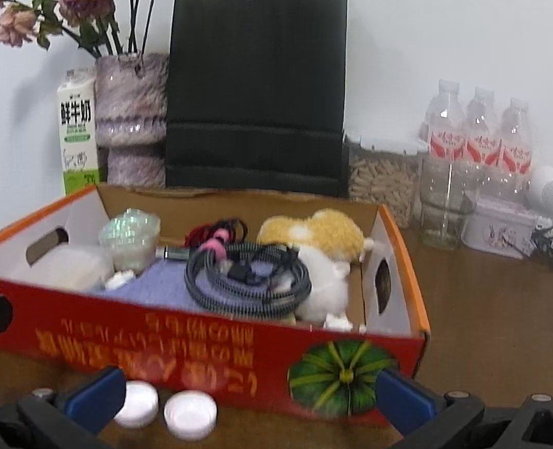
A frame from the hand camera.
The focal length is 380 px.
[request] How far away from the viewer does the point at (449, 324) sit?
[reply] 31.1 cm
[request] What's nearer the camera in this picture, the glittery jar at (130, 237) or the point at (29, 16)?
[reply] The glittery jar at (130, 237)
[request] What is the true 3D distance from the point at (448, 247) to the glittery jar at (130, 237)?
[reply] 39.0 cm
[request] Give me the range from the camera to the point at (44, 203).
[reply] 77.9 cm
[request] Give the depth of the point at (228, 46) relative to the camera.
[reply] 49.6 cm
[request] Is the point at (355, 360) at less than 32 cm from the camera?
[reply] Yep
